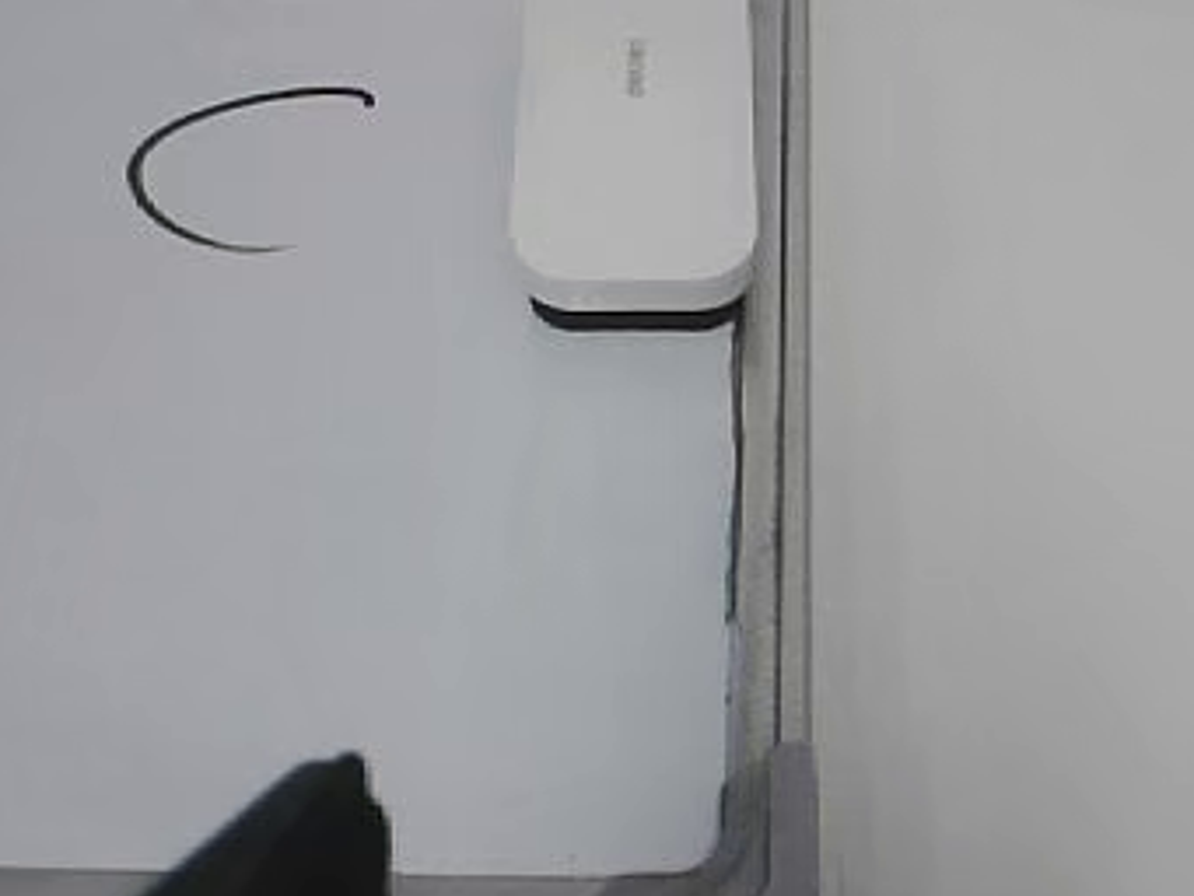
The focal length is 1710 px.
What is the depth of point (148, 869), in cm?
34.4
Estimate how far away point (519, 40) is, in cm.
49.8
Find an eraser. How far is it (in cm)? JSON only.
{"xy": [635, 124], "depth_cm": 45.4}
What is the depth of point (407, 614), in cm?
38.1
